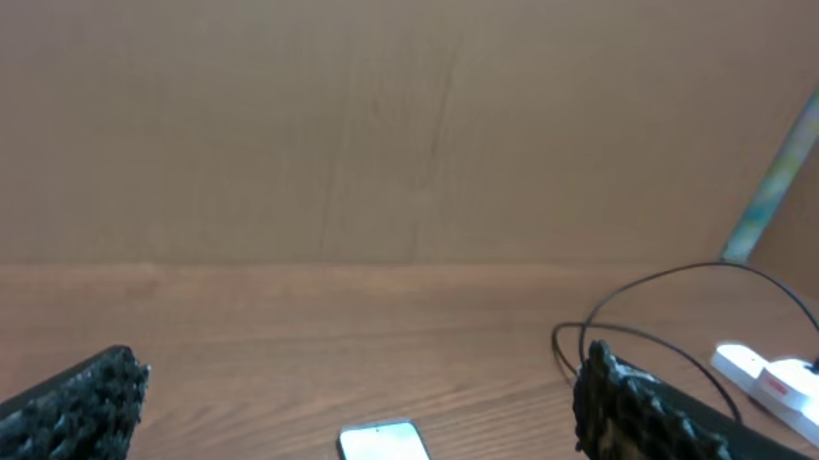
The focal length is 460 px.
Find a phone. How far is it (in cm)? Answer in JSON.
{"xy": [375, 443], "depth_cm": 40.8}
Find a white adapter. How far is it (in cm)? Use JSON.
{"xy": [779, 384], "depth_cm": 51.6}
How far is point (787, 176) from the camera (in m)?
0.883
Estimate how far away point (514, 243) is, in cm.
77.6
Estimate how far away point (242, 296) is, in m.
0.588
